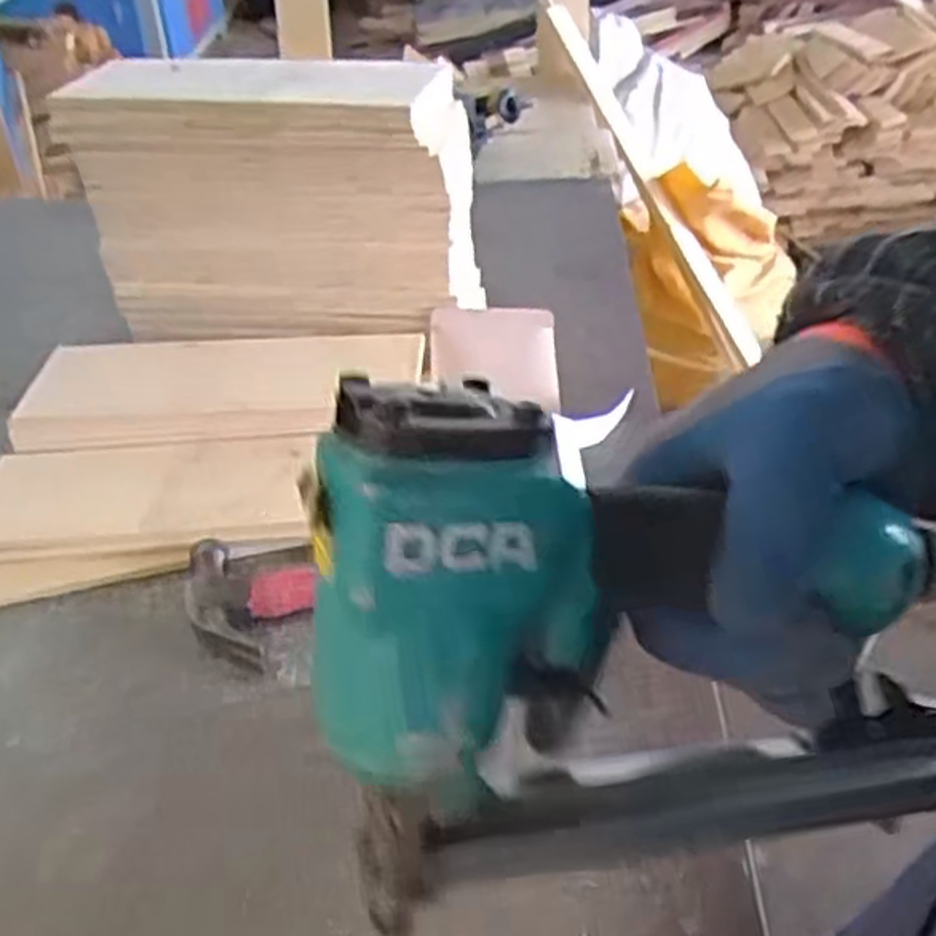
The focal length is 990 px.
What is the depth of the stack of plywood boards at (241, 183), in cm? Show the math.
Edges: (52, 130), (468, 119)
Real span: about 39.8 cm
Apparent span = sqrt((468 - 52)^2 + (130 - 119)^2) = 416 px
Distance from the camera = focal length * real span / apparent span = 990 * 39.8 / 416 = 94.7 cm
